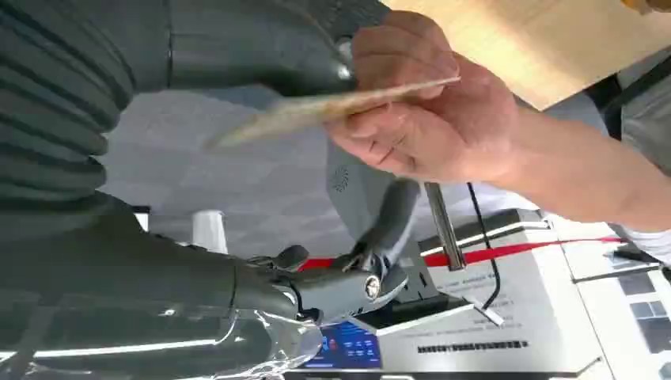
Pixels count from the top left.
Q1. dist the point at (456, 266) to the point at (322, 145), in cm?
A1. That's roughly 111.5 cm.

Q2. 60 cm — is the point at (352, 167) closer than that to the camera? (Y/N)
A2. N.

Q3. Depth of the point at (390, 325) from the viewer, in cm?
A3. Maybe 95.2 cm.

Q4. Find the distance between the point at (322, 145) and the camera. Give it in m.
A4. Looks like 2.141 m.

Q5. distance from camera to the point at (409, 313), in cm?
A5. The depth is 101.8 cm.

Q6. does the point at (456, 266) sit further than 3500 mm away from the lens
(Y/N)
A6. N.

